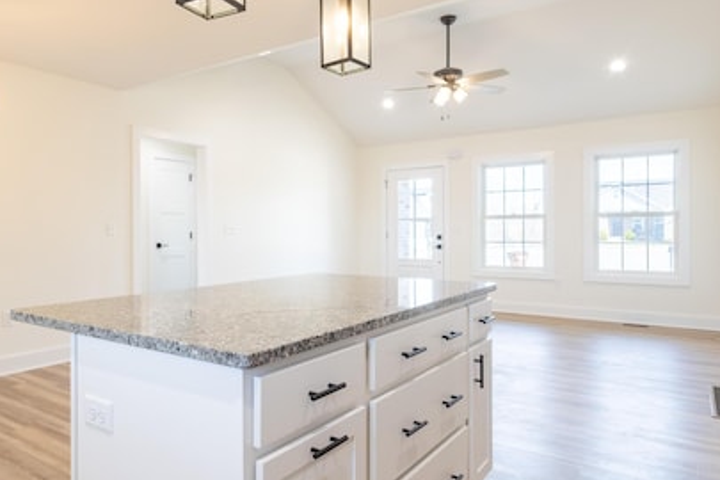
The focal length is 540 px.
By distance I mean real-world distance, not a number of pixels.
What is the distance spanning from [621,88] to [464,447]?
5.39m

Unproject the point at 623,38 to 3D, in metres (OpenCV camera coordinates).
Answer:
(2.53, -1.97, 5.55)

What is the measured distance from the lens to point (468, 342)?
222 centimetres

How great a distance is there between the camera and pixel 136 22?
10.8 ft

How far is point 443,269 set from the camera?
791cm

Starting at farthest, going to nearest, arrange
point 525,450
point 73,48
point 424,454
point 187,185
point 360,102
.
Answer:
1. point 360,102
2. point 187,185
3. point 73,48
4. point 525,450
5. point 424,454

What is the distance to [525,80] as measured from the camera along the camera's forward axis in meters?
6.36

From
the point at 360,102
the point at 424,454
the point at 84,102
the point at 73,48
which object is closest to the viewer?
the point at 424,454

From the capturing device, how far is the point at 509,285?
748cm

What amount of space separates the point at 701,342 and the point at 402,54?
4258 mm

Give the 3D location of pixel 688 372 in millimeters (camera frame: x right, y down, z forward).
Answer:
(2541, 1034, 4550)

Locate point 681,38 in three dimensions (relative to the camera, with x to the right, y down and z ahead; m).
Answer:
(3.00, -1.91, 5.44)

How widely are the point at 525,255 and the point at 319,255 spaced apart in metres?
2.76

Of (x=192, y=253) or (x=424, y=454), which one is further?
(x=192, y=253)

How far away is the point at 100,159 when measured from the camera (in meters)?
4.65

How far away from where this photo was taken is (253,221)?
21.1 feet

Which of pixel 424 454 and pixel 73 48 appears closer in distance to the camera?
pixel 424 454

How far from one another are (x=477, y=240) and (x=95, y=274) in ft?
16.4

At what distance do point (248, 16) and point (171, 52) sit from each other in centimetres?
89

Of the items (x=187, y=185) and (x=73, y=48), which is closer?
(x=73, y=48)

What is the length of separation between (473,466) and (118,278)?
3.78 metres

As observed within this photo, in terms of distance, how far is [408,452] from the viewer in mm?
1718

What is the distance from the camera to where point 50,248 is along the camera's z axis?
14.0ft
